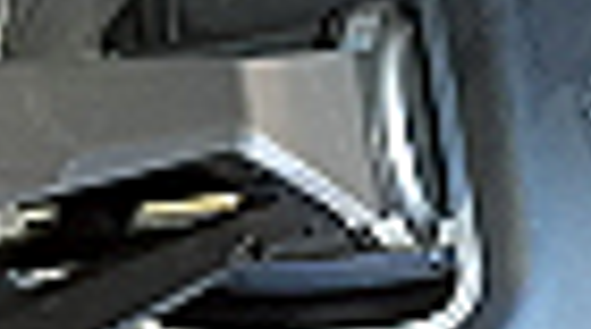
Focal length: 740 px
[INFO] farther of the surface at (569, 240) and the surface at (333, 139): the surface at (569, 240)
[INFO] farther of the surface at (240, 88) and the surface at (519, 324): the surface at (519, 324)
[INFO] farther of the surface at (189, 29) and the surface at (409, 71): the surface at (189, 29)
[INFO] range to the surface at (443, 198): 38 centimeters
